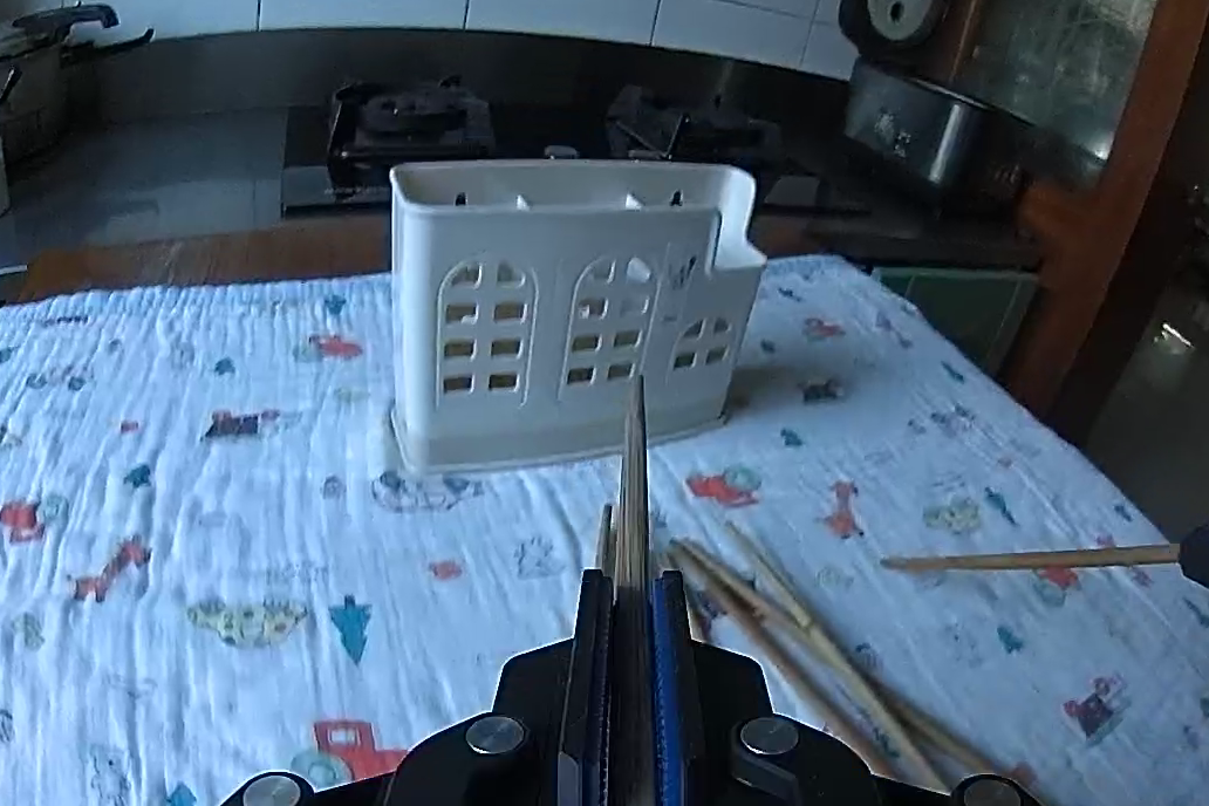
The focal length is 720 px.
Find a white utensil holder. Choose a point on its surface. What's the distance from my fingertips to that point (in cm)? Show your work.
Where the fingertips would meet: pixel (633, 599), depth ≈ 13.1 cm
White utensil holder: pixel (575, 327), depth ≈ 34.2 cm
Forward = object depth - fingertip depth = 34.2 - 13.1 = 21.1 cm
Right of the fingertips ≈ -2.8 cm
Down from the fingertips ≈ -7.4 cm
Distance = √(forward² + right² + down²) = √(21.1² + (-2.8)² + (-7.4)²) = 22.5 cm
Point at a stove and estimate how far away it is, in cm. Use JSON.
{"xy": [417, 121], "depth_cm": 80.6}
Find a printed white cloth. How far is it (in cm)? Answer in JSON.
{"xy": [157, 591], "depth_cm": 26.2}
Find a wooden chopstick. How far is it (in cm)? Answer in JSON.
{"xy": [629, 498], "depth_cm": 15.8}
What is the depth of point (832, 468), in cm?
42.6
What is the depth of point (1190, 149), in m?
0.870
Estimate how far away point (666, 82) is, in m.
1.183
